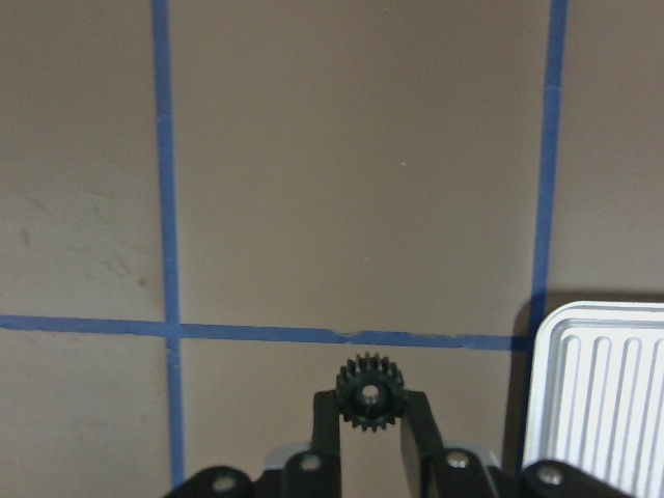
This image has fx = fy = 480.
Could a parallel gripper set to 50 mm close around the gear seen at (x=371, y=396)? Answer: Yes
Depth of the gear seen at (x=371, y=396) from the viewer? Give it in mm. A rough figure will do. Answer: 164 mm
